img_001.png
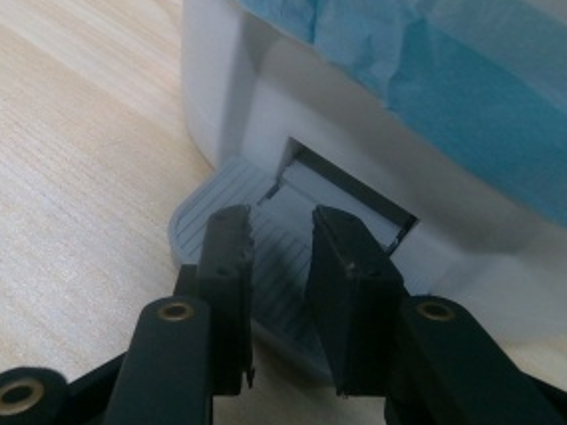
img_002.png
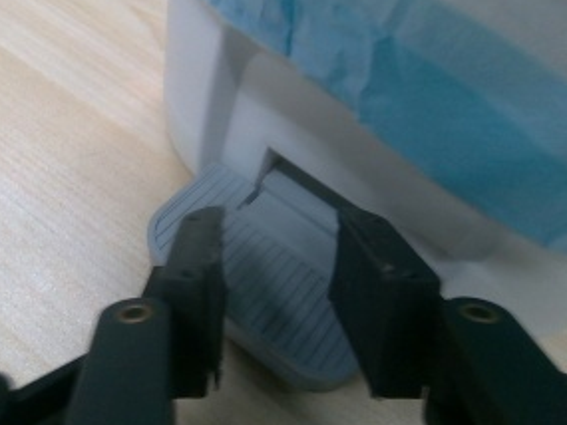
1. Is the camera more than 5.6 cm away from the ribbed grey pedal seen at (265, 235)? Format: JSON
{"value": true}
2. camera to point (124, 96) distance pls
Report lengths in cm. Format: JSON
{"value_cm": 16.4}
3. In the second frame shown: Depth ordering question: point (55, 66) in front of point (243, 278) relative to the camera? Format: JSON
{"value": false}
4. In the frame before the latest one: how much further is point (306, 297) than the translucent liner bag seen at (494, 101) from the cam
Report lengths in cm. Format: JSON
{"value_cm": 3.2}
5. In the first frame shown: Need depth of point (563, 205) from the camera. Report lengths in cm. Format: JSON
{"value_cm": 6.9}
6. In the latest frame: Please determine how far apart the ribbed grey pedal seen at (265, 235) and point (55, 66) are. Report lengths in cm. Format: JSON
{"value_cm": 12.1}
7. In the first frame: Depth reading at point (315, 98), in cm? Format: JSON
{"value_cm": 10.1}
